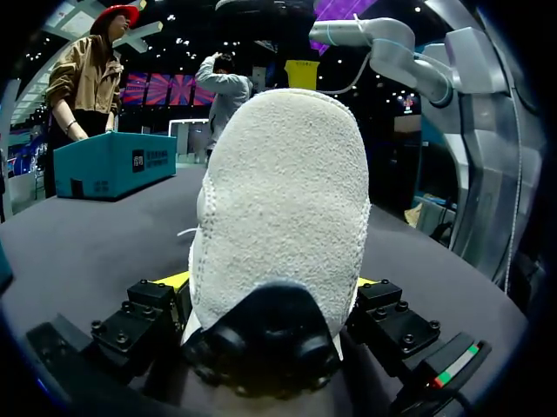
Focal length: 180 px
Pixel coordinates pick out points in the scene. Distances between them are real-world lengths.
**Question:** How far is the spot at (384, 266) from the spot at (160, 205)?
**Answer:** 14.4 inches

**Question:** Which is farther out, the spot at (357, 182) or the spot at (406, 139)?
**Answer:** the spot at (406, 139)

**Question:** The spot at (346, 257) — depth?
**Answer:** 2.2 inches

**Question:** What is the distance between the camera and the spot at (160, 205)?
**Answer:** 11.8 inches

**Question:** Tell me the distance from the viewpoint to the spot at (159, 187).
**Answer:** 16.9 inches

